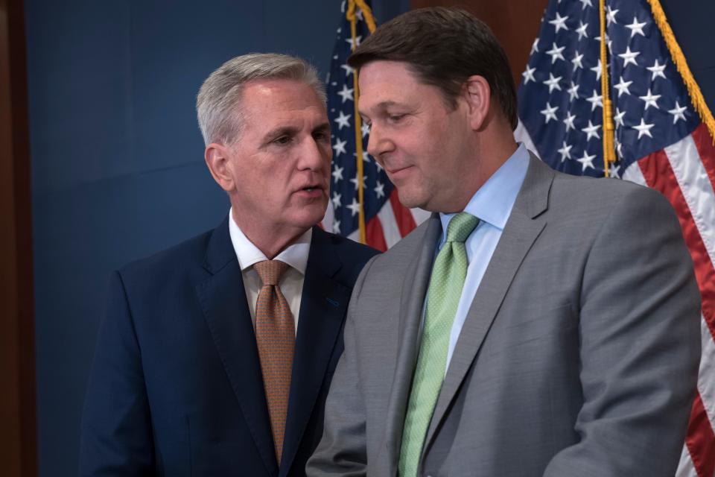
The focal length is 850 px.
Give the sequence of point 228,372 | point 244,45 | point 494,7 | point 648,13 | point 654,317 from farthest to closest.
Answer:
point 244,45
point 494,7
point 648,13
point 228,372
point 654,317

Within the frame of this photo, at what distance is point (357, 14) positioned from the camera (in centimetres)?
367

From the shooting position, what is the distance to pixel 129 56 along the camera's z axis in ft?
14.7

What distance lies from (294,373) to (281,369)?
0.19 feet

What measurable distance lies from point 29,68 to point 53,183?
0.65 metres

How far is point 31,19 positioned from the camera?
4.69 m

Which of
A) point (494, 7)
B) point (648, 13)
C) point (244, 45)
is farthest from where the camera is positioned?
point (244, 45)

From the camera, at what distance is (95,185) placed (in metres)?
4.54

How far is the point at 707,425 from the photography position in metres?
2.66

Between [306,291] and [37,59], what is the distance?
128 inches

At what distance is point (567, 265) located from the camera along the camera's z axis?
1.39 meters

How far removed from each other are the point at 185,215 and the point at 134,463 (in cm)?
242

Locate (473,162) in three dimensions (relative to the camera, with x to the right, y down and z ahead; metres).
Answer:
(0.22, -0.14, 1.60)

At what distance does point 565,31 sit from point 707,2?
1.57ft

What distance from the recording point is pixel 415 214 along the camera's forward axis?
3.50 meters

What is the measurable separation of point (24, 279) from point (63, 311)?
0.87 feet

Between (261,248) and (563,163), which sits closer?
(261,248)

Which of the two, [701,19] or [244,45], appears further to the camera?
[244,45]

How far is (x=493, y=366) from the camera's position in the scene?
1.40 metres

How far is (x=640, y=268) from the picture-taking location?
1328mm

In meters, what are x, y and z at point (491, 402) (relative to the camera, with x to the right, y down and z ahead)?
(0.22, 0.27, 1.38)

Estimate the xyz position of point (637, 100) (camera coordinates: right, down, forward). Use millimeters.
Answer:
(928, -456, 2830)

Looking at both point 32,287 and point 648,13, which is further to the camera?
point 32,287
